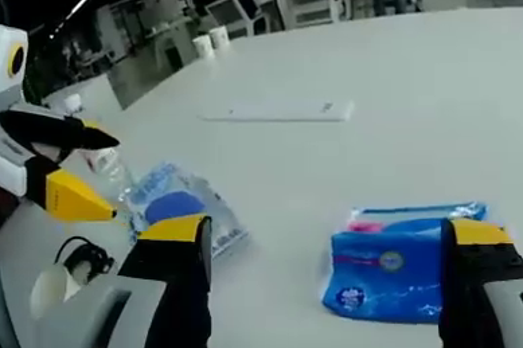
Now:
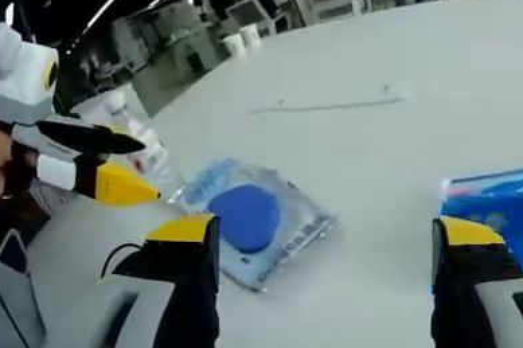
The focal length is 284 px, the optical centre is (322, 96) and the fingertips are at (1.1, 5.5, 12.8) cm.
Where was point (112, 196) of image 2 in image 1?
[60, 209]
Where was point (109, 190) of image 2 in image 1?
[58, 201]
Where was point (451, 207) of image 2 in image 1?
[342, 241]
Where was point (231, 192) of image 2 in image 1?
[167, 198]
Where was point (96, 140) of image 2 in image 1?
[65, 134]
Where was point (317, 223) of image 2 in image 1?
[231, 236]
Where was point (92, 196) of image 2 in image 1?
[42, 206]
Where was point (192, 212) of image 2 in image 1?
[136, 213]
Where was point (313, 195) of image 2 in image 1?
[235, 208]
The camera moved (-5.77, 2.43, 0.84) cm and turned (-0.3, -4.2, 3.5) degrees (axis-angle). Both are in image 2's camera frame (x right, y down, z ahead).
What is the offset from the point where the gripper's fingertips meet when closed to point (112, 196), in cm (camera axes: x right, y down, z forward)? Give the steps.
Same point in image 1: (60, 209)
Lens distortion: too large to triangulate
Depth by eye ≈ 14.4 cm
Right of the camera ≈ -14.2 cm
Down from the camera ≈ 6.8 cm
Offset = (right, down, depth) - fingertips = (-14.2, 6.8, 14.4) - (1.1, 5.5, 12.8) = (-15.3, 1.3, 1.6) cm
Is that point where the fingertips would close? no
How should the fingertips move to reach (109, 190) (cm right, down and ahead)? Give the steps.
Same point in image 1: (58, 201)
Lens distortion: too large to triangulate
Depth by eye ≈ 14.3 cm
Right of the camera ≈ -14.3 cm
Down from the camera ≈ 6.3 cm
Offset = (right, down, depth) - fingertips = (-14.3, 6.3, 14.3) - (1.1, 5.5, 12.8) = (-15.4, 0.8, 1.5) cm
Is that point where the fingertips would close? no
